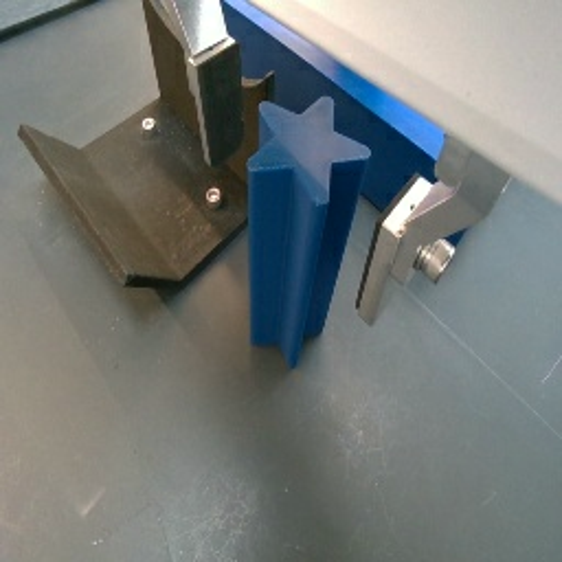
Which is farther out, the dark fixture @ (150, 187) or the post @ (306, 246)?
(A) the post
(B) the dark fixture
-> (B)
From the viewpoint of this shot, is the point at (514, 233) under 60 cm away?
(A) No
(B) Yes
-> (B)
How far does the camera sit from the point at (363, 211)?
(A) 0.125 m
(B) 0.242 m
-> (B)
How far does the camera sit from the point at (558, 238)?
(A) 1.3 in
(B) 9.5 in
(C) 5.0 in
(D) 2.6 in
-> (B)
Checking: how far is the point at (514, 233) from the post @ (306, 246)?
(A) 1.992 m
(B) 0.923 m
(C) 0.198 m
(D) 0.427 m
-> (C)
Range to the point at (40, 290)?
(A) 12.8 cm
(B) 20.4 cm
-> (B)
